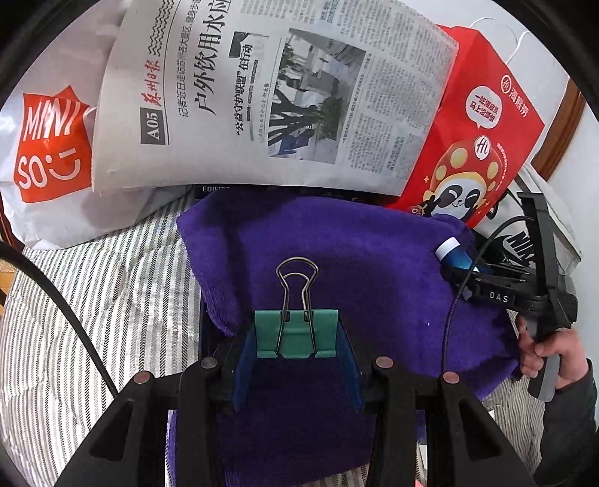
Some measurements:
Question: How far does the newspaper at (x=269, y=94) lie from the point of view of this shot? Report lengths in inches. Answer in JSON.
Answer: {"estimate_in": 5.1}

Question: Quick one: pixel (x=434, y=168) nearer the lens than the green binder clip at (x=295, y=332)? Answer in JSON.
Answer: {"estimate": false}

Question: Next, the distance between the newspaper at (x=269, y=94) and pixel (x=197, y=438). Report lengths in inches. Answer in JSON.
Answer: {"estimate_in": 7.2}

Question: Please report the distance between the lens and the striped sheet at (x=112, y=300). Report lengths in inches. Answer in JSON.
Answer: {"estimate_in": 5.5}

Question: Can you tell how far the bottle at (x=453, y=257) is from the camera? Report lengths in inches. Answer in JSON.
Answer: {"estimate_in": 9.3}

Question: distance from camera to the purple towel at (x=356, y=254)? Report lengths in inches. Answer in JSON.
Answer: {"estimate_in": 8.8}

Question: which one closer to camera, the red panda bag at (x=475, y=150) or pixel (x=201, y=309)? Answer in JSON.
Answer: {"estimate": "pixel (x=201, y=309)"}

